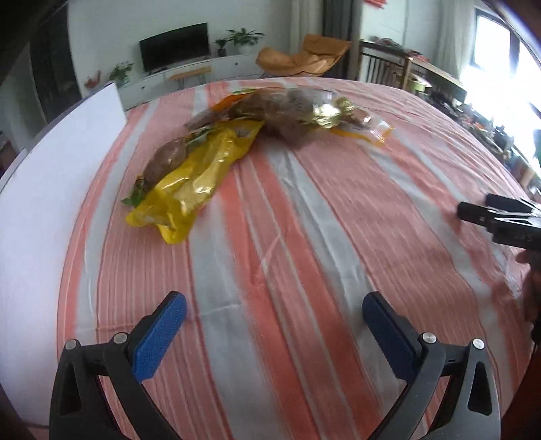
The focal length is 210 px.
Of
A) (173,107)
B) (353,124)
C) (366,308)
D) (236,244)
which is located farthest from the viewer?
(173,107)

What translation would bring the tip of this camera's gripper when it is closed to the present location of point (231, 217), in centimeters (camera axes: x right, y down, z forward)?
(-2.9, -4.5, 1.4)

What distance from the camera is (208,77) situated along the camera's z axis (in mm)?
1812

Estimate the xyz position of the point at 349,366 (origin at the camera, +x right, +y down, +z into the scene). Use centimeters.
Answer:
(3.9, 6.9, 8.6)

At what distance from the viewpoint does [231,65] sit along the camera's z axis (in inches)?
70.52

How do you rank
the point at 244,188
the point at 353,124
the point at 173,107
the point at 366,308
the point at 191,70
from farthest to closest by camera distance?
the point at 191,70 > the point at 173,107 > the point at 353,124 > the point at 244,188 > the point at 366,308

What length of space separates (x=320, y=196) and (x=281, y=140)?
0.09 meters

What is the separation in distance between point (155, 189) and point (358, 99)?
38.9 cm

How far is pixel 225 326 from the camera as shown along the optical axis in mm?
101

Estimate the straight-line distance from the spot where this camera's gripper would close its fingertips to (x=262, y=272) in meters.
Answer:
0.02

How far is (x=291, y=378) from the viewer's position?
84 mm

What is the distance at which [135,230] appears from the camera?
0.14m

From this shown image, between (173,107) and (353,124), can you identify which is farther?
(173,107)

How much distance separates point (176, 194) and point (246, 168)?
0.238ft

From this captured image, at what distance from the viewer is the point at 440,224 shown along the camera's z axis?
141mm

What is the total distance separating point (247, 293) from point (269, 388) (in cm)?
5.4

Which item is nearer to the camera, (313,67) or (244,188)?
(244,188)

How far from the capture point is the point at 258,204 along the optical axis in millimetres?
152

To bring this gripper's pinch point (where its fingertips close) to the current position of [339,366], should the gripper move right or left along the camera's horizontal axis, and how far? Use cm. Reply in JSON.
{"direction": "right", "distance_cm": 3.4}

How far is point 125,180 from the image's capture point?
0.18m

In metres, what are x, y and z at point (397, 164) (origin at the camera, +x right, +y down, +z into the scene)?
(0.134, -0.074, 0.190)

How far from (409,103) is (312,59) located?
1.32m

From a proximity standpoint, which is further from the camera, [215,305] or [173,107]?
[173,107]

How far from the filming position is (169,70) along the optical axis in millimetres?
1597

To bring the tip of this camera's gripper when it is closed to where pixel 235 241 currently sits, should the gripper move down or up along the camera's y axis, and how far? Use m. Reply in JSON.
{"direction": "up", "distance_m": 0.029}

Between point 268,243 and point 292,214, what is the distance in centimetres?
2.9

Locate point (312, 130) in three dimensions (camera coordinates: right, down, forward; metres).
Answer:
(0.034, -0.090, 0.167)
